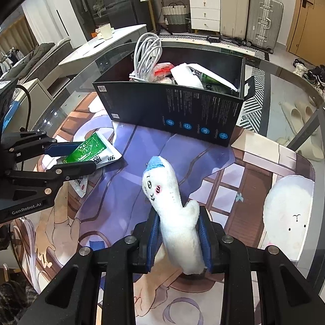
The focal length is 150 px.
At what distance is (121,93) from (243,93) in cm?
13.3

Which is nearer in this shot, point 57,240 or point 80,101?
point 57,240

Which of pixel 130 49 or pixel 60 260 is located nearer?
pixel 60 260

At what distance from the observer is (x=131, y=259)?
0.219ft

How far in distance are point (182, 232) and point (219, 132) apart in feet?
0.38

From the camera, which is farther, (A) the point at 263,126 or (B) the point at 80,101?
(A) the point at 263,126

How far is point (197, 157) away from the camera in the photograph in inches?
7.00

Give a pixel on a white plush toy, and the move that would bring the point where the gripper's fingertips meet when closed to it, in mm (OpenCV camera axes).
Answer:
(173, 212), offset (-7, -13, -29)

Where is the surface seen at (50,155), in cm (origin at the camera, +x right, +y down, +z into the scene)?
(-14.5, -1.2, 16.0)

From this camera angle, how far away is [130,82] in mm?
146

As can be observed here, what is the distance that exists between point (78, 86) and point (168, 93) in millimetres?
394

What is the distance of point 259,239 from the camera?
0.12 m

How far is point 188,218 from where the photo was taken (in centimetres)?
9.4

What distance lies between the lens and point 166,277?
125 millimetres

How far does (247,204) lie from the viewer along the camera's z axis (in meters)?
0.14

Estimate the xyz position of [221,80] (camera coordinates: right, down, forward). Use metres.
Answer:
(0.067, -0.100, 0.155)

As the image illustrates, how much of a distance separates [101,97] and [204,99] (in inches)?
5.39

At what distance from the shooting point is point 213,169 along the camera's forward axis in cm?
16.8
